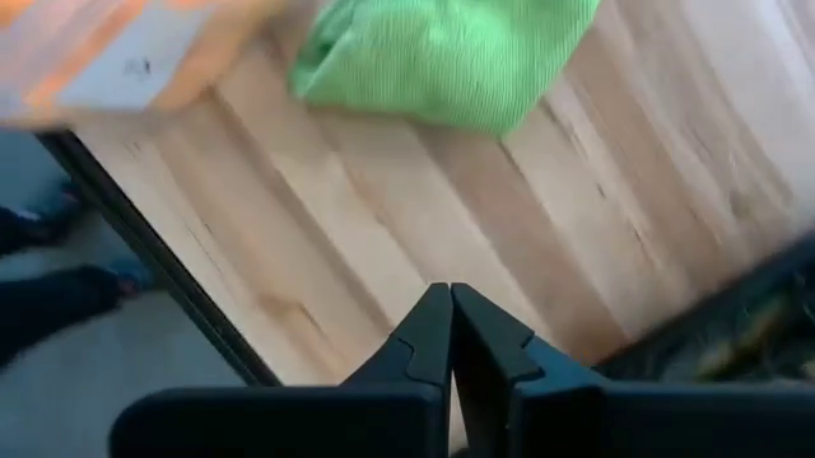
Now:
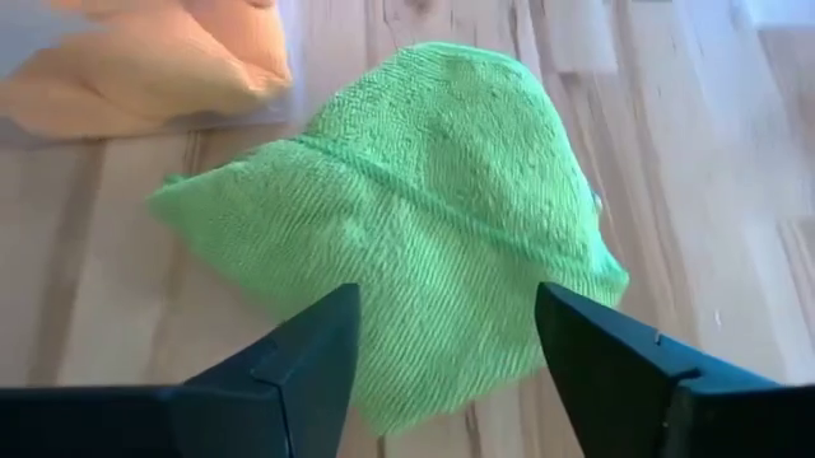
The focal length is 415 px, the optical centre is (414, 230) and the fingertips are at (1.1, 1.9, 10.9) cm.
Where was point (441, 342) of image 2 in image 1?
[516, 67]
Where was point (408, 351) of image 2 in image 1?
[502, 83]
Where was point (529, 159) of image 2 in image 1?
out of view
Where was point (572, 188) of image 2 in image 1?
out of view
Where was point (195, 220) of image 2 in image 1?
[345, 87]
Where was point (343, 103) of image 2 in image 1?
out of view
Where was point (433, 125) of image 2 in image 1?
out of view
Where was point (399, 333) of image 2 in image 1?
[492, 77]
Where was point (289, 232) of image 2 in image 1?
[404, 57]
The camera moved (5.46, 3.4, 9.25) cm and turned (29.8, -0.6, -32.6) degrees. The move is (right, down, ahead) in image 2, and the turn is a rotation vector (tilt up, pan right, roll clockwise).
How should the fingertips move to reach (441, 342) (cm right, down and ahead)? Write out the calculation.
In image 1: (516, 67)
Lens distortion: small
With the camera's turn undone = (516, 67) rotated by (-29.8, 0.6, 32.6) degrees = (528, 359)
Disparity in x = 528 − 441 = 87 px
Pixels from centre = 528 − 414 = 114 px
Depth = (focal length × move right − pixels from centre × move ahead) ÷ disparity = (415 × 5.46 − 114 × 9.25) ÷ 87 = (2265.9 − 1054.5) ÷ 87 = 1211.4 ÷ 87 = 13.9 cm
Right of the camera = (x − centre x) × depth ÷ focal length = (441 − 414) × 13.9 ÷ 415 = 0.9 cm
Down from the camera = (y − centre y) × depth ÷ focal length = (342 − 230) × 13.9 ÷ 415 = 3.8 cm
Offset = (right, down, depth) − fingertips = (0.9, 3.8, 13.9) − (1.1, 1.9, 10.9) = (-0.2, 1.9, 3.0) cm
Between the fingers? no
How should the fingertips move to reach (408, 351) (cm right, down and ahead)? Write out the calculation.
In image 1: (502, 83)
Lens distortion: small
With the camera's turn undone = (502, 83) rotated by (-29.8, 0.6, 32.6) degrees = (509, 365)
Disparity in x = 509 − 408 = 101 px
Pixels from centre = 509 − 414 = 95 px
Depth = (focal length × move right − pixels from centre × move ahead) ÷ disparity = (415 × 5.46 − 95 × 9.25) ÷ 101 = (2265.9 − 878.75) ÷ 101 = 1387.15 ÷ 101 = 13.7 cm
Right of the camera = (x − centre x) × depth ÷ focal length = (408 − 414) × 13.7 ÷ 415 = -0.2 cm
Down from the camera = (y − centre y) × depth ÷ focal length = (351 − 230) × 13.7 ÷ 415 = 4.0 cm
Offset = (right, down, depth) − fingertips = (-0.2, 4.0, 13.7) − (1.1, 1.9, 10.9) = (-1.3, 2.1, 2.8) cm
Between the fingers? no
